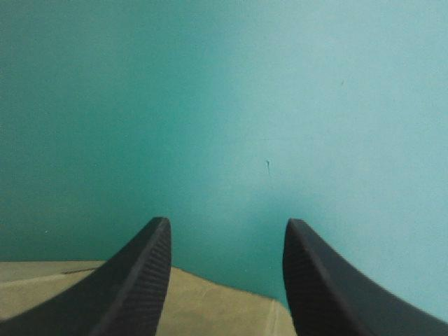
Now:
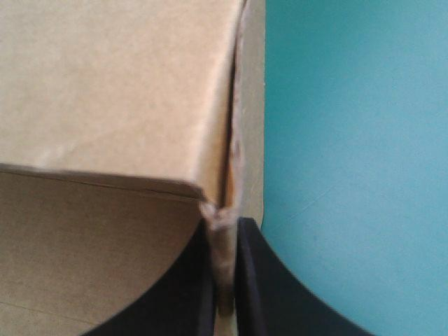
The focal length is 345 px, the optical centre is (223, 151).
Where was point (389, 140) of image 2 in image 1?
[215, 182]
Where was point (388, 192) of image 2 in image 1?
[226, 229]
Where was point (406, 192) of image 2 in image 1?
[239, 225]
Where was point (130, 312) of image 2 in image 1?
on the gripper
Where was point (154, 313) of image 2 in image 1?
on the gripper
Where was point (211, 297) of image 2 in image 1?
on the gripper
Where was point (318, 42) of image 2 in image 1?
[131, 102]
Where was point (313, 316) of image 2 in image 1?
on the gripper
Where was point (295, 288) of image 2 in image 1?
on the gripper
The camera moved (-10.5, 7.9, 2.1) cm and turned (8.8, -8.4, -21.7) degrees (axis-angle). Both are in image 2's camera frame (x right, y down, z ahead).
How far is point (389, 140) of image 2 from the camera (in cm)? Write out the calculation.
In image 1: (215, 182)
Lens distortion: small
With the camera's turn undone = (215, 182) rotated by (-8.8, 8.4, 21.7) degrees = (244, 240)
Shift in x = 244 - 389 = -145 px
Pixels from centre = 244 - 223 = 21 px
Depth = (focal length * move right - pixels from centre * move ahead) / shift = (345 * (-10.5) - 21 * 2.1) / (-145) = (-3622.5 - 44.1) / (-145) = -3666.6 / (-145) = 25.3 cm
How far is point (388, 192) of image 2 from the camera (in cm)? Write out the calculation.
In image 1: (226, 229)
Lens distortion: small
With the camera's turn undone = (226, 229) rotated by (-8.8, 8.4, 21.7) degrees = (236, 292)
Shift in x = 236 - 388 = -152 px
Pixels from centre = 236 - 223 = 13 px
Depth = (focal length * move right - pixels from centre * move ahead) / shift = (345 * (-10.5) - 13 * 2.1) / (-152) = (-3622.5 - 27.3) / (-152) = -3649.8 / (-152) = 24.0 cm
